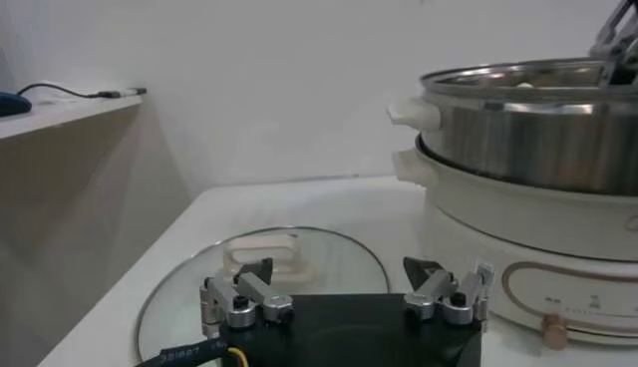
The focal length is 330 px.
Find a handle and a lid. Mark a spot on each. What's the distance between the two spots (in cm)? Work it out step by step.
Handle: at (413, 113), depth ≈ 32.0 cm
Lid: at (324, 262), depth ≈ 42.6 cm
Offset across the image ≈ 19.1 cm
Depth offset = 42.6 - 32.0 = 10.6 cm
Straight-line distance = sqrt(offset across the image^2 + depth offset^2) = sqrt(19.1^2 + 10.6^2) = 21.8 cm
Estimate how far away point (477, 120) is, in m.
0.267
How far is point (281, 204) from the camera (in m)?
0.608
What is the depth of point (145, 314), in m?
0.368
